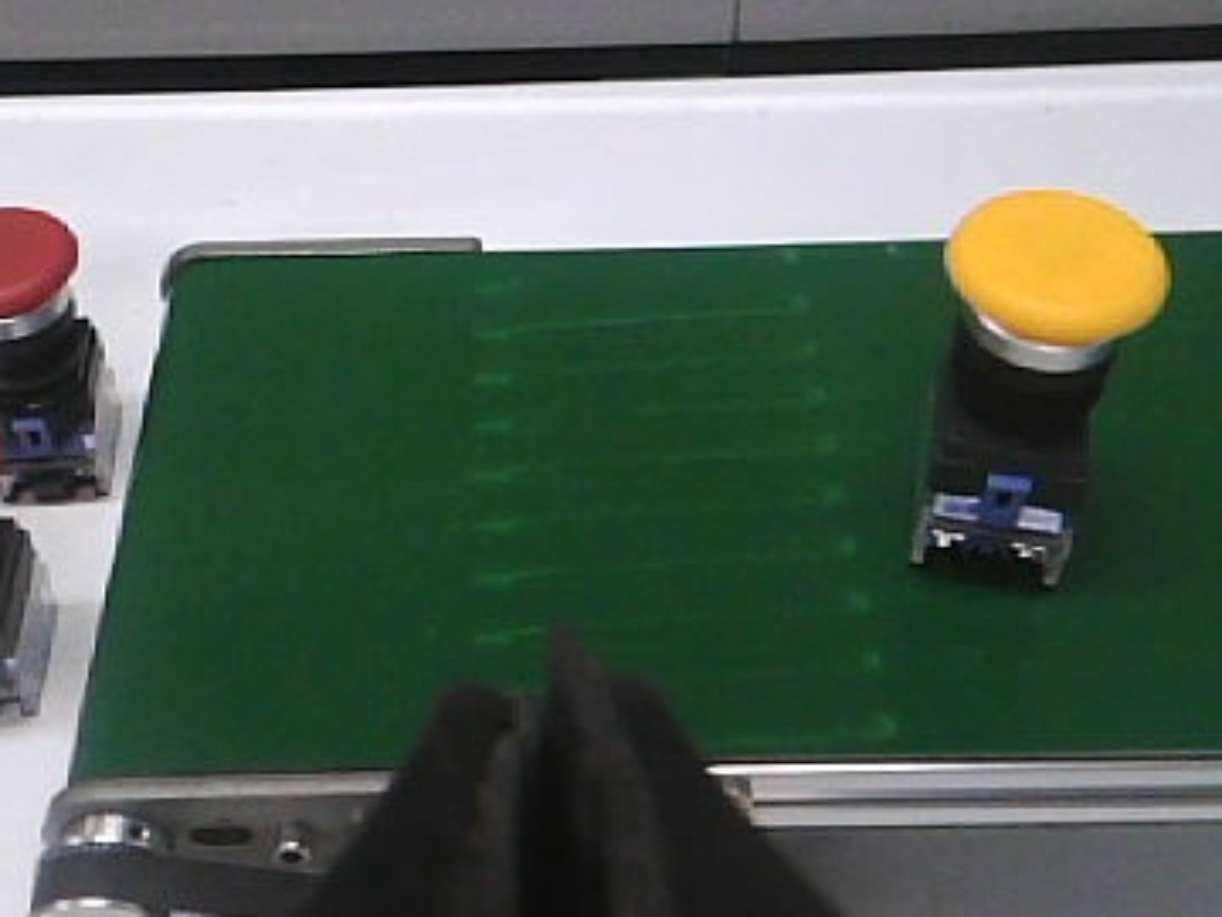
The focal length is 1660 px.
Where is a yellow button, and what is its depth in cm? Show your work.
Pixel: (1060, 270)
Endpoints: (948, 268), (1165, 268)
Size in pixels = 1165 - 948 = 217 px
Actual size ≈ 3.8 cm
Depth = focal length × actual size / size in pixels = 1660 × 3.8 / 217 = 29.1 cm
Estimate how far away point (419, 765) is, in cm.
10.5
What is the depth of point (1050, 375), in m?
0.312
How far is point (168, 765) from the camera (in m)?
0.315
